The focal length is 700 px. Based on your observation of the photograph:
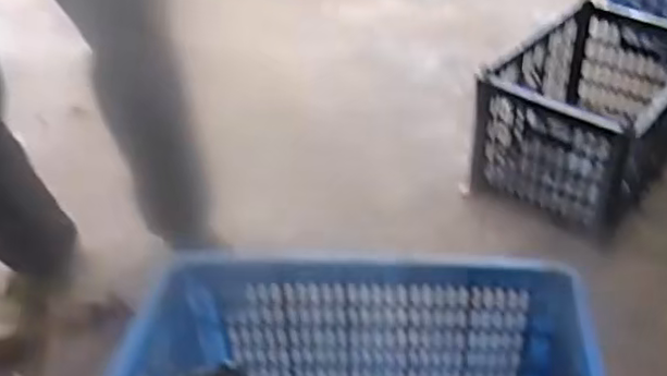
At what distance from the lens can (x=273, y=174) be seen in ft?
5.831

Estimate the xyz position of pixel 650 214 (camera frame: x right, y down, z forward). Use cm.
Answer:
(74.1, 6.0, 152.4)

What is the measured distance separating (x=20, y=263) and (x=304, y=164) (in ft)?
2.314

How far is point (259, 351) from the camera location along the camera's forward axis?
3.271 ft

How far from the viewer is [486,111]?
4.735 feet

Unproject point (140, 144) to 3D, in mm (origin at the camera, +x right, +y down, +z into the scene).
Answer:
(-287, -65, 1167)

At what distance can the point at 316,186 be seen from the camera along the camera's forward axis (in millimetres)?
1740

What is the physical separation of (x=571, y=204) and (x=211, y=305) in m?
0.784

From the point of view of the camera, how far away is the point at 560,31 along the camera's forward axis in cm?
160.6

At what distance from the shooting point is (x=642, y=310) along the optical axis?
1.225 meters

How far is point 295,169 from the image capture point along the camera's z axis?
5.861 ft

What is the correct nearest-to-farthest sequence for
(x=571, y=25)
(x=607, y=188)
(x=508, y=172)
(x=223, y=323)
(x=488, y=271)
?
(x=488, y=271), (x=223, y=323), (x=607, y=188), (x=508, y=172), (x=571, y=25)

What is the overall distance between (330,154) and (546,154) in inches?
24.51

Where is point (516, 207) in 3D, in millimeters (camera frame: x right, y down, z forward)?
(401, 43, 1477)

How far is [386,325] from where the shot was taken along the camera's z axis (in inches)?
38.57

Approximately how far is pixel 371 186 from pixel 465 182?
25.4 centimetres

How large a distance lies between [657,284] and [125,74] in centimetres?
99.6

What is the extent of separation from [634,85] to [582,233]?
501 mm

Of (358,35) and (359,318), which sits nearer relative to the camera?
(359,318)

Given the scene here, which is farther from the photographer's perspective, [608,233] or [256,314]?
[608,233]

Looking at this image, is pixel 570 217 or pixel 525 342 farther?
pixel 570 217

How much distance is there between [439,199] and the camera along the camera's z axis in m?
1.542

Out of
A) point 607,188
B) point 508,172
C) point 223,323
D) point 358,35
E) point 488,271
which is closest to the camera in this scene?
point 488,271
